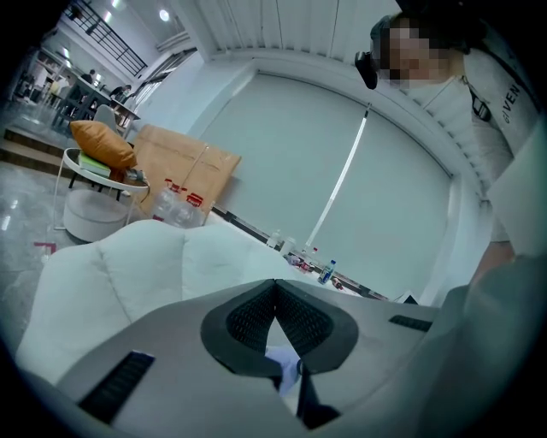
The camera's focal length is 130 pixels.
Is the separation between the spot at (379, 196) and the camera under 3 meters? (Y/N)
Answer:
Y.
Can the camera see the cardboard box right now? (Y/N)
Answer:
Y.
